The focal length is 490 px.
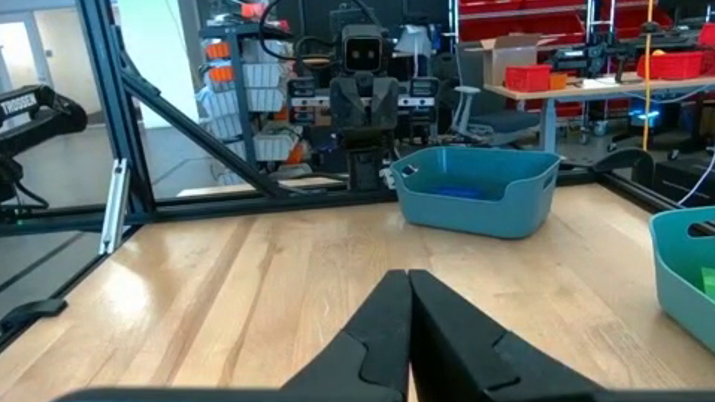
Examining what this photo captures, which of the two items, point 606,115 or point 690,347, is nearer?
point 690,347

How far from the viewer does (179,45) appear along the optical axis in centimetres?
446.3

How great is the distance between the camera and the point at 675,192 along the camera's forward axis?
9.295 feet

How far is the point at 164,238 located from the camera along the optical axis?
0.69 m

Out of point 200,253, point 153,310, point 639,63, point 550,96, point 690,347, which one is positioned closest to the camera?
point 690,347

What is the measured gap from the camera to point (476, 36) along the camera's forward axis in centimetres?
382.7

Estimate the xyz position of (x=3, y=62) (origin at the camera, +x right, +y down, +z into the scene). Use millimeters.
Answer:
(-3244, -1270, 4404)

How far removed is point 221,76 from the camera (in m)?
2.84

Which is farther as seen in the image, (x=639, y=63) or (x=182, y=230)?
(x=639, y=63)

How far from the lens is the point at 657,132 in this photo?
376.4cm

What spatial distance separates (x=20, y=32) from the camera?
14.376 ft

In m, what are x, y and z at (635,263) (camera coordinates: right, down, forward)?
(0.284, 0.064, 0.490)

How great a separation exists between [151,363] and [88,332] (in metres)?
0.10

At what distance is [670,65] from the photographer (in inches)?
94.23

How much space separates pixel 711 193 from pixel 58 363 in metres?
3.08

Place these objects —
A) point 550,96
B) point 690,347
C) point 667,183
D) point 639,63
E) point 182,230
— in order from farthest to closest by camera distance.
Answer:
point 667,183
point 639,63
point 550,96
point 182,230
point 690,347

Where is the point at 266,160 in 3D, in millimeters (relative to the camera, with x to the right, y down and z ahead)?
(-573, -252, 3043)

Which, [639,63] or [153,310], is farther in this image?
[639,63]

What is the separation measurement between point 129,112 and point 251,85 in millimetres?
2228

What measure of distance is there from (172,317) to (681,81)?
2.68 metres

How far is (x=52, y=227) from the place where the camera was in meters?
0.77

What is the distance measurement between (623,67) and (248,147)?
2181 millimetres

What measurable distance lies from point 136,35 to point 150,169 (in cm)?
430.6
